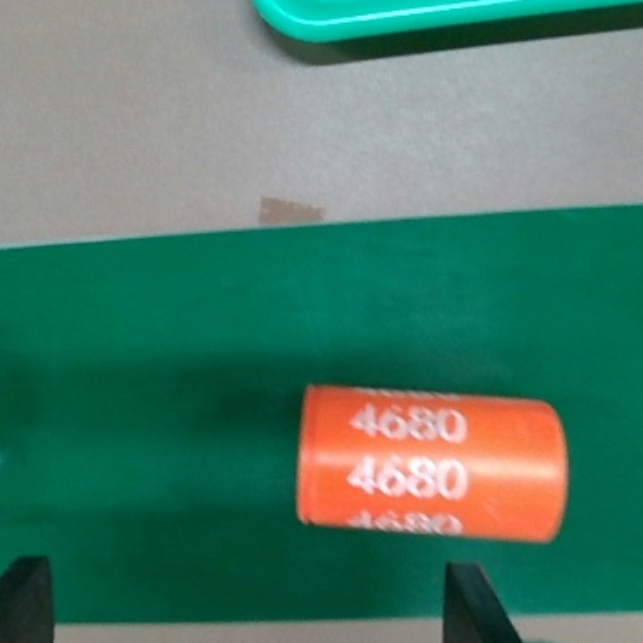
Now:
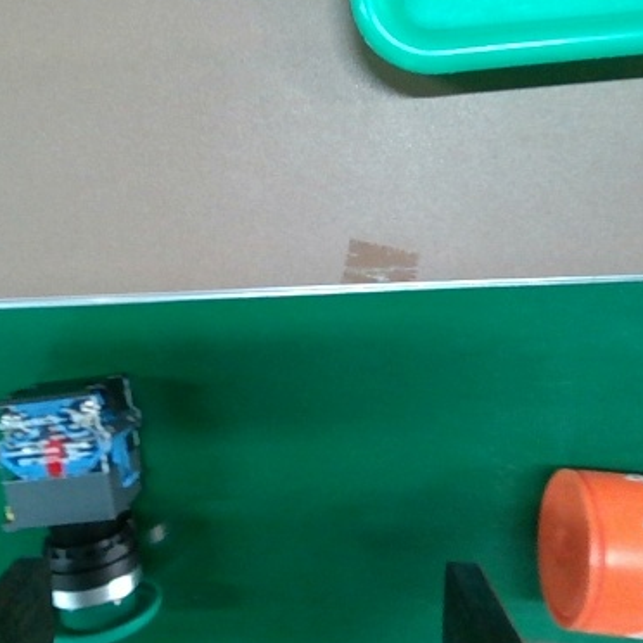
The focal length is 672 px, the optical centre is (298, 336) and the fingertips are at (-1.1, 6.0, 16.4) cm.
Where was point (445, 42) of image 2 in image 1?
[333, 12]
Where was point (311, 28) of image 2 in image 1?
[221, 6]
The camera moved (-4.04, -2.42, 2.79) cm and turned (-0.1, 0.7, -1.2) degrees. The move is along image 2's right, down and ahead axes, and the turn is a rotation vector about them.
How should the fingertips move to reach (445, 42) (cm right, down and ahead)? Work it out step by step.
Match in image 1: (333, 12)
Lens distortion: small
With the camera's turn undone = (333, 12) rotated by (0.1, -0.7, 1.2) degrees = (332, 11)
Shift in x = 332 - 445 = -113 px
Pixels from centre = 332 - 298 = 34 px
Depth = (focal length * move right - pixels from centre * move ahead) / shift = (672 * (-4.04) - 34 * 2.79) / (-113) = (-2714.88 - 94.86) / (-113) = -2809.74 / (-113) = 24.9 cm
Right of the camera: about 5.5 cm
Down from the camera: about -11.0 cm
From the fingertips = (right, down, depth) - fingertips = (5.5, -11.0, 24.9) - (-1.1, 6.0, 16.4) = (6.6, -17.0, 8.5) cm
Would the fingertips close on that exact spot? no
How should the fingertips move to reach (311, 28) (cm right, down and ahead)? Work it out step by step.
Match in image 1: (221, 6)
Lens distortion: small
With the camera's turn undone = (221, 6) rotated by (0.1, -0.7, 1.2) degrees = (220, 2)
Shift in x = 220 - 311 = -91 px
Pixels from centre = 220 - 298 = -78 px
Depth = (focal length * move right - pixels from centre * move ahead) / shift = (672 * (-4.04) - (-78) * 2.79) / (-91) = (-2714.88 - (-217.62)) / (-91) = -2497.26 / (-91) = 27.4 cm
Right of the camera: about 0.6 cm
Down from the camera: about -12.7 cm
From the fingertips = (right, down, depth) - fingertips = (0.6, -12.7, 27.4) - (-1.1, 6.0, 16.4) = (1.7, -18.7, 11.0) cm
Would the fingertips close on that exact spot? no
